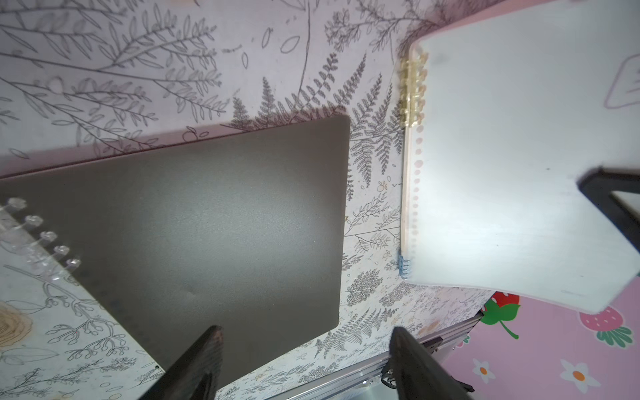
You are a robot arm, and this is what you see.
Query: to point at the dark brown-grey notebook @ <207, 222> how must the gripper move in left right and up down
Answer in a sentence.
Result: To line the gripper up with the dark brown-grey notebook @ <207, 222>, it should move 6.7 centimeters left and 1.6 centimeters up.
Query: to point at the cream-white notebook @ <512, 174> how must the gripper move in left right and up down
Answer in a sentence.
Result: To line the gripper up with the cream-white notebook @ <512, 174>, it should move 15.9 centimeters right and 3.0 centimeters up.
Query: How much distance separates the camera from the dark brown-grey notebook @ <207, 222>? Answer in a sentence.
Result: The dark brown-grey notebook @ <207, 222> lies at roughly 14.3 centimeters from the camera.
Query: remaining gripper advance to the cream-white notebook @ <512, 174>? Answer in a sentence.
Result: Only counting the approach direction, the cream-white notebook @ <512, 174> is forward of the fingertip plane by 10.6 centimeters.
